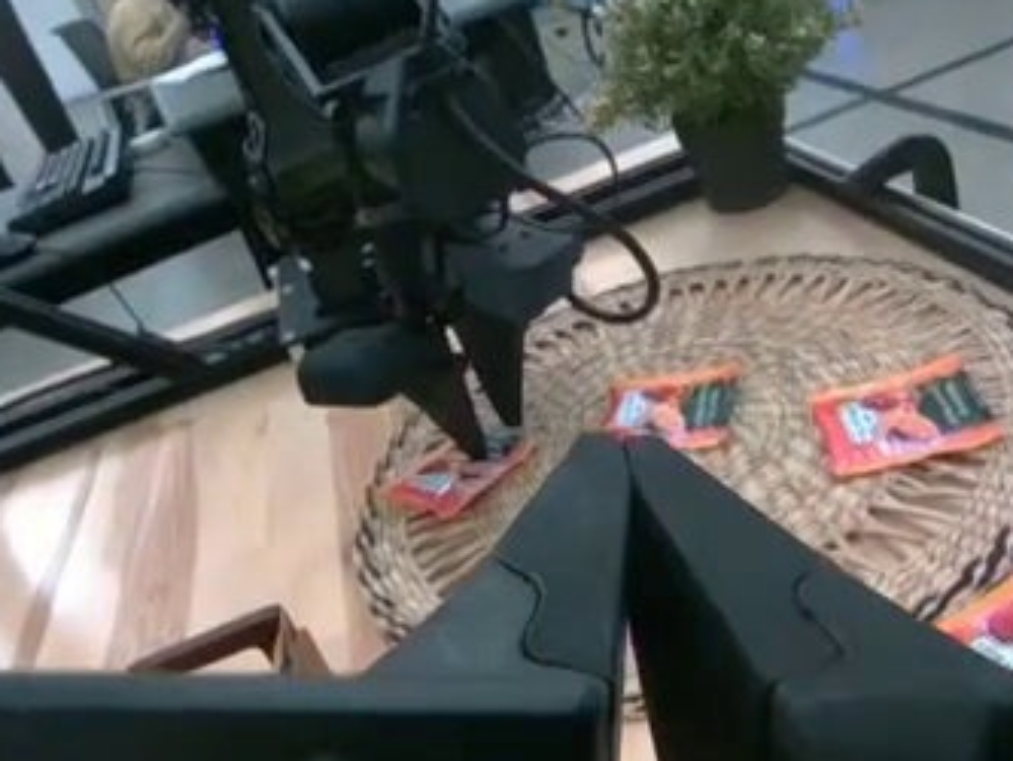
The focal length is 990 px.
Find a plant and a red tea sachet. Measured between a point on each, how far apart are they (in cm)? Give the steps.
Plant: pixel (722, 22), depth ≈ 67.2 cm
Red tea sachet: pixel (898, 418), depth ≈ 48.2 cm
Difference across the image ≈ 25.1 cm
Depth difference = 67.2 - 48.2 = 19.0 cm
Total distance = √(difference across the image² + depth difference²) = √(25.1² + 19.0²) = 31.5 cm
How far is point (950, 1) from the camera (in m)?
4.28
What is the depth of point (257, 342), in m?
0.79
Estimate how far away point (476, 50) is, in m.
1.28
